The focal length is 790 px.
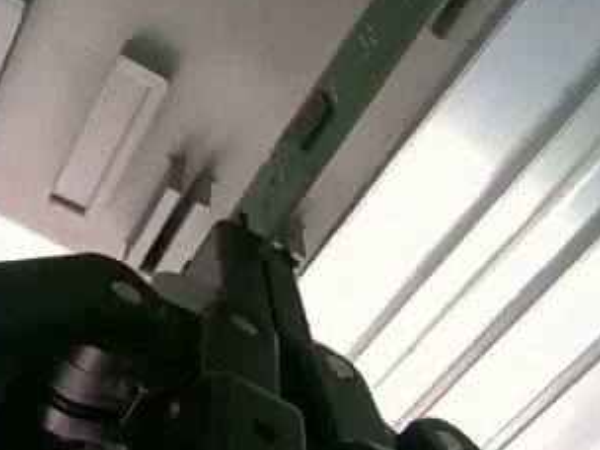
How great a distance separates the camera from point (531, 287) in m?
0.30

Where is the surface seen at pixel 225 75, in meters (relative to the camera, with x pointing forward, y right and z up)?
(0.252, -0.024, 0.046)

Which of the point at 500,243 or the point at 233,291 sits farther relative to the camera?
the point at 500,243

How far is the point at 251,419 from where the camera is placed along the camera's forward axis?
9.2cm

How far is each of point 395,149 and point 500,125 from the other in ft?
0.11

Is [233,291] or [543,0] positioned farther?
[543,0]

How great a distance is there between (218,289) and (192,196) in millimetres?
110

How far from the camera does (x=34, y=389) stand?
0.335 ft

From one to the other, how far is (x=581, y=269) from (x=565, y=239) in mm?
14

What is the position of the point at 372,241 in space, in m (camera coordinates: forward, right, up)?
(0.288, 0.025, -0.007)

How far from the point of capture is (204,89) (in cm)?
25.3

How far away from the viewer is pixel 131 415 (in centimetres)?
11.0

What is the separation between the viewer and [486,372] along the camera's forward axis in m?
0.32

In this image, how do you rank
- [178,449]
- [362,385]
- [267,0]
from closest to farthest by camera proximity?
[178,449]
[362,385]
[267,0]

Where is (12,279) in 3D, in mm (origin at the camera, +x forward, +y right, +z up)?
(101, -38, -7)

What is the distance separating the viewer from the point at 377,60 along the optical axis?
0.526ft

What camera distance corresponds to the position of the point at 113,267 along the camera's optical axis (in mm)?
119

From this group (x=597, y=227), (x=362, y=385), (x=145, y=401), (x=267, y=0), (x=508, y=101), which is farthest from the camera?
(x=597, y=227)

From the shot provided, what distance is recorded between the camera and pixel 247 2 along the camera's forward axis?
243 millimetres

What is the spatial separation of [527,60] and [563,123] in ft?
0.09

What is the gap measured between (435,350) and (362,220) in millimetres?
65

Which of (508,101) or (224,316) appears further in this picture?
(508,101)

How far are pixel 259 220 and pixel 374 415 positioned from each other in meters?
0.06
